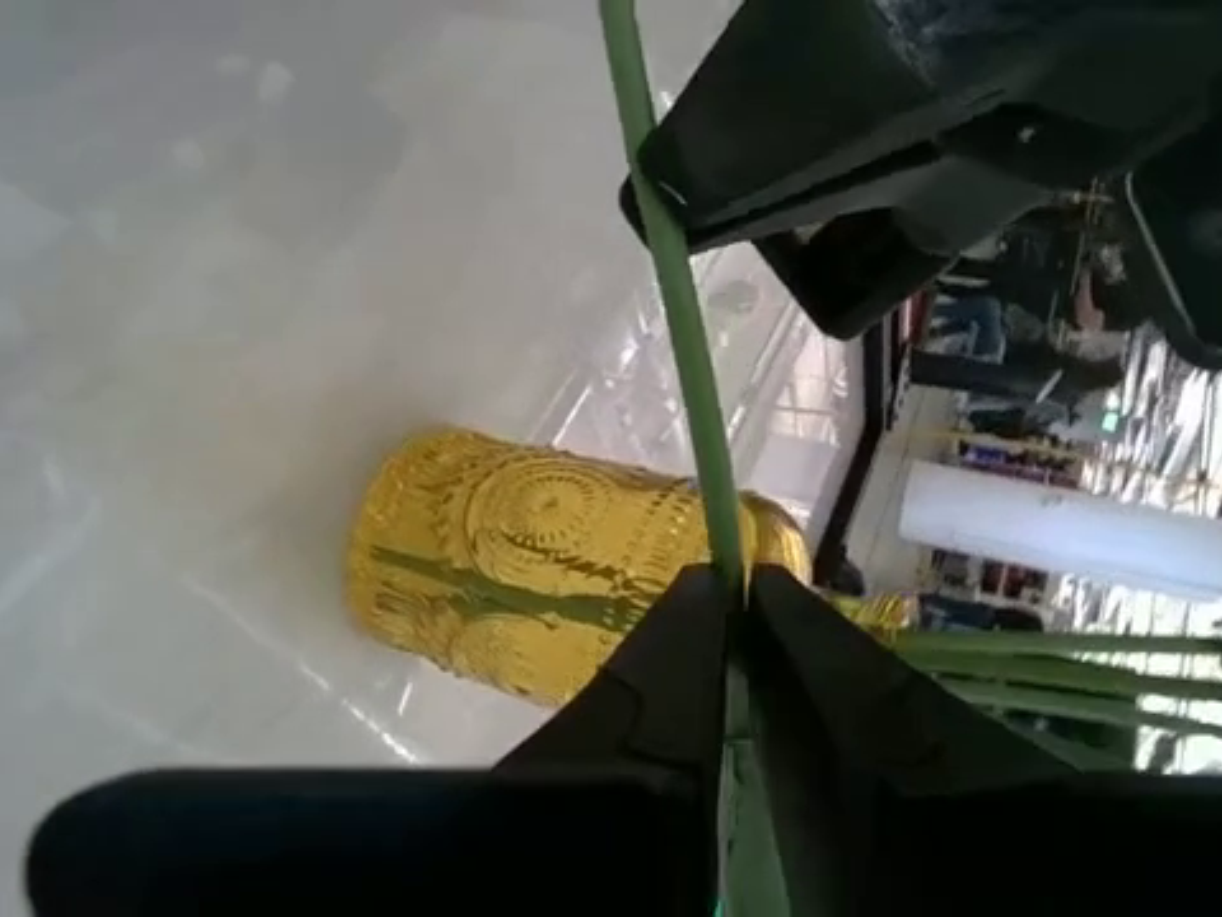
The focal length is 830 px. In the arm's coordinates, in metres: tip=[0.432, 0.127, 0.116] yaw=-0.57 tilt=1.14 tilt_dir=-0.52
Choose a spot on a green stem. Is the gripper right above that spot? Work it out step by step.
Green stem: at (706, 424)
Going straight down, the gripper lands at: (164, 483)
Error right in the picture ~ -0.001 m
Error up in the picture ~ 0.024 m
Picture right, in the arm's axes = (cos(yaw), sin(yaw)) = (cos(-0.57), sin(-0.57)) = (0.842, -0.540)
Picture up, in the arm's axes = (-sin(yaw), cos(yaw)) = (0.540, 0.842)
Move = error right * picture right + error up * picture up = -0.001 * (0.842, -0.540) + 0.024 * (0.540, 0.842) = (0.012, 0.021) m
Goal = tip + move = (0.432, 0.127) + (0.012, 0.021) = (0.444, 0.148) m
Length of the move = sqrt(0.012**2 + 0.021**2) = 0.024 m
Lined up (within 0.02 m)? 0.024 >= 0.02, so no
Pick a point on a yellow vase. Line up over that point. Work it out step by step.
Yellow vase: at (525, 543)
Going straight down, the gripper lands at: (164, 483)
Error right in the picture ~ 0.053 m
Error up in the picture ~ -0.025 m
Picture right, in the arm's axes = (cos(yaw), sin(yaw)) = (cos(-0.57), sin(-0.57)) = (0.842, -0.540)
Picture up, in the arm's axes = (-sin(yaw), cos(yaw)) = (0.540, 0.842)
Move = error right * picture right + error up * picture up = 0.053 * (0.842, -0.540) + (-0.025) * (0.540, 0.842) = (0.031, -0.050) m
Goal = tip + move = (0.432, 0.127) + (0.031, -0.050) = (0.463, 0.077) m
Length of the move = sqrt(0.031**2 + (-0.050)**2) = 0.059 m
Lined up already (within 0.02 m)? 0.059 >= 0.02, so no
